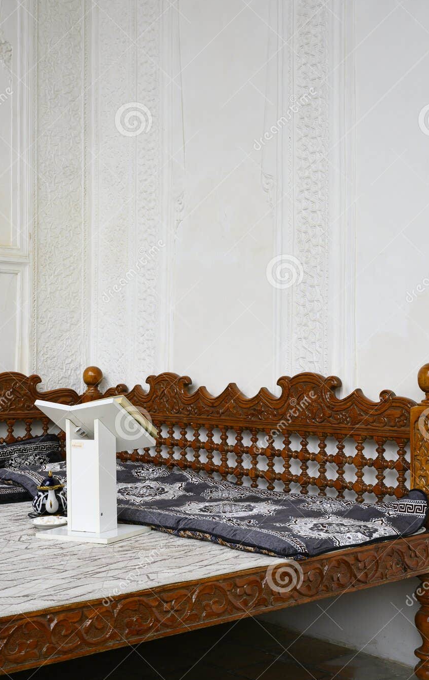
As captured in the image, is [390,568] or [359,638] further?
[359,638]

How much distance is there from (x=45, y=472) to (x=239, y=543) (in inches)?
50.2

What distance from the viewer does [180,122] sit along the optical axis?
12.9 feet

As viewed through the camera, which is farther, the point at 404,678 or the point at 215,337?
the point at 215,337

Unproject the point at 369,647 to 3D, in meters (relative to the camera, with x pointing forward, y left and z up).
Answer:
(3.03, -0.59, -1.17)

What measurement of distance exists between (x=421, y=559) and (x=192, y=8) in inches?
108

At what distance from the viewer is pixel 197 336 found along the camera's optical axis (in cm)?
380

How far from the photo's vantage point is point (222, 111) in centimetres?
370

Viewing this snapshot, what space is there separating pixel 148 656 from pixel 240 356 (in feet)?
4.29

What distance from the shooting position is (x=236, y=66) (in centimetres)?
364

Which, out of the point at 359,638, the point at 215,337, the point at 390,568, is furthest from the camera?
the point at 215,337

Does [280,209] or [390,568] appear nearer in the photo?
[390,568]

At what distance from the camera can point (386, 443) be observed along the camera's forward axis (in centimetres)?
292

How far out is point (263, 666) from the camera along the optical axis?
294 cm

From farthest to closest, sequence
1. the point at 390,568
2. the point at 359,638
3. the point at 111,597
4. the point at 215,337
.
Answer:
the point at 215,337
the point at 359,638
the point at 390,568
the point at 111,597

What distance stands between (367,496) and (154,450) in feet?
4.27

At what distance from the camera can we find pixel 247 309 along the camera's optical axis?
11.6 ft

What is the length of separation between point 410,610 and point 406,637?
0.10m

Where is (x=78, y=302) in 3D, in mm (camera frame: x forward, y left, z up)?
(4471, 759, 208)

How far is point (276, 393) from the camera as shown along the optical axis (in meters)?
3.38

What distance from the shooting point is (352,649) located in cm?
308

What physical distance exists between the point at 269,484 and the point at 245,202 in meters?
1.24

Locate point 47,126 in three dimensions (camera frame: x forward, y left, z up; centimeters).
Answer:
(436, 91, 115)
